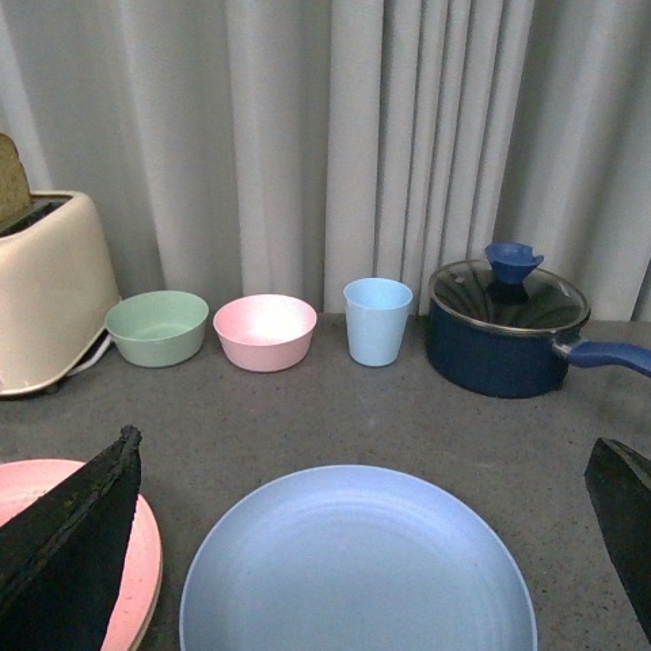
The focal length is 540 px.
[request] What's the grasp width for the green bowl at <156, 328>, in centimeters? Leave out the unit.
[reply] 10.9
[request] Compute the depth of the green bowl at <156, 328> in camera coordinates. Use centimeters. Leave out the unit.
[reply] 66.3
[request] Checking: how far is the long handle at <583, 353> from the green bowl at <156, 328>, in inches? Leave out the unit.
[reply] 18.7
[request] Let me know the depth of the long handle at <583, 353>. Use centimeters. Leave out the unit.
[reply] 50.8
